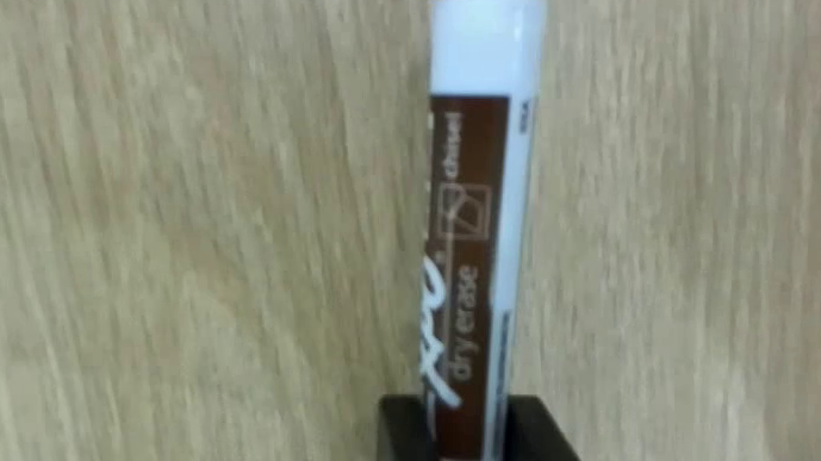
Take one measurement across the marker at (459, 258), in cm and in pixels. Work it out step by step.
Real size ≈ 1.6 cm
Opposite edges: (424, 256), (520, 263)
Size in pixels = √((520 - 424)² + (263 - 256)²) = 96 px
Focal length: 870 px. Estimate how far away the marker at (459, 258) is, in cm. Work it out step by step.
Distance from the camera = focal length × real size / size in pixels = 870 × 1.6 / 96 = 14.5 cm
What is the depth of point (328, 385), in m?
0.181
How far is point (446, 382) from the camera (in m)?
0.150
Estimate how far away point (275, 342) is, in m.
0.178
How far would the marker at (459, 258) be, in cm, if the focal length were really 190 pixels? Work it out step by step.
Distance from the camera = focal length × real size / size in pixels = 190 × 1.6 / 96 = 3.2 cm
